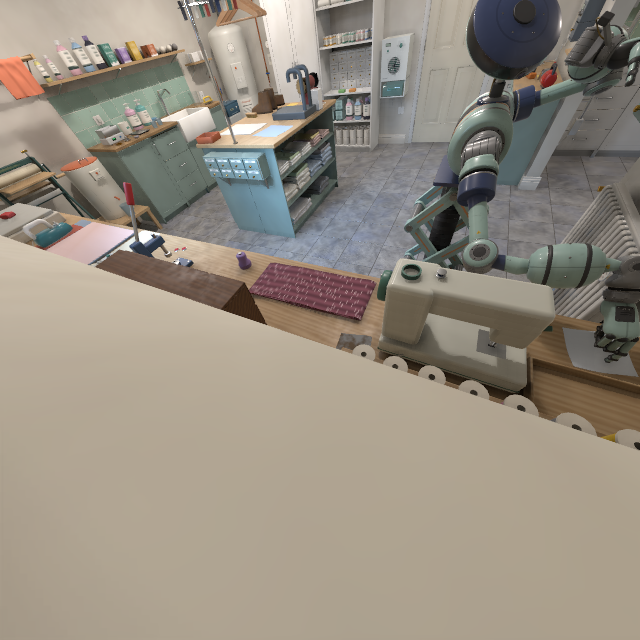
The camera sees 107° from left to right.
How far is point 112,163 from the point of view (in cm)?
279.3

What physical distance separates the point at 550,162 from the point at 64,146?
5.662 m

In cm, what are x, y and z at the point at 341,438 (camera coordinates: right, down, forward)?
(1.1, 6.0, 12.0)

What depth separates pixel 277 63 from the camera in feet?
11.309

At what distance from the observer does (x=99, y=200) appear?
272.3 cm

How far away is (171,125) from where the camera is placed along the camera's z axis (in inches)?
118.01

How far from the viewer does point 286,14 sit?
302.1 centimetres

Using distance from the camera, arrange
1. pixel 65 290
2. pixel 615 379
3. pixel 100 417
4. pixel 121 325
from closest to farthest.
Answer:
1. pixel 100 417
2. pixel 121 325
3. pixel 65 290
4. pixel 615 379

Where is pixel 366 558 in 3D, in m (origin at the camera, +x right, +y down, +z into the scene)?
(0.014, 0.071, 0.070)

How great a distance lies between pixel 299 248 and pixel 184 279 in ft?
6.713

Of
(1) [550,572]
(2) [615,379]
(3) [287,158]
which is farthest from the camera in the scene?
(3) [287,158]

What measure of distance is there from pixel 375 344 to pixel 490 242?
1.523 ft

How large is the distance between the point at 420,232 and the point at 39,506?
1386mm

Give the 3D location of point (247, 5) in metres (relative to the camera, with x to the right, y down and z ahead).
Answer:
(-0.537, -2.330, 1.747)

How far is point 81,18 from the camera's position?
2496mm

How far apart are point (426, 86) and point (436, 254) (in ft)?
12.029

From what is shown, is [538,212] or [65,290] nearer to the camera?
[65,290]

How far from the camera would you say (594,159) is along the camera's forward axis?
2.780 m

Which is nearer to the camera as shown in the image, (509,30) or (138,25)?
(509,30)

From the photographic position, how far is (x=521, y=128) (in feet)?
7.643

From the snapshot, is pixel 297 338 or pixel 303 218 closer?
pixel 297 338

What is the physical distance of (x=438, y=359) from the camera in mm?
664

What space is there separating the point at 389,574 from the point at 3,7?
14.750 feet
